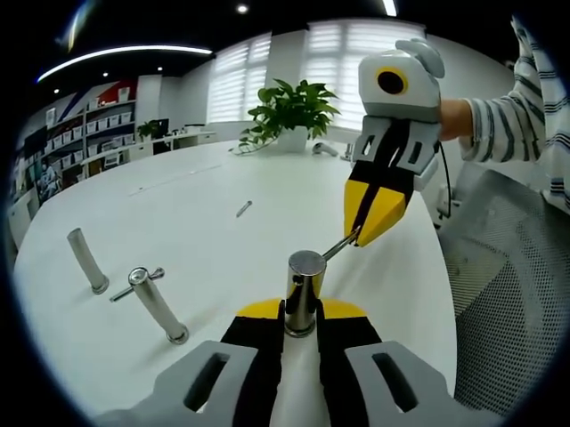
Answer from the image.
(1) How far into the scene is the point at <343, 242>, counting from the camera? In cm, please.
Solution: approximately 12.9 cm
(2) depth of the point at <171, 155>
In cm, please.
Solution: approximately 72.0 cm
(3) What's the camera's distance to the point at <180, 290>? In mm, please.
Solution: approximately 134 mm
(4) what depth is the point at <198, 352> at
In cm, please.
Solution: approximately 4.8 cm
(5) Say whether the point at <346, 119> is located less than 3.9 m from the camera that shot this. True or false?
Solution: true
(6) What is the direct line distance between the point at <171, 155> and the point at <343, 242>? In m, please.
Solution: approximately 0.926 m
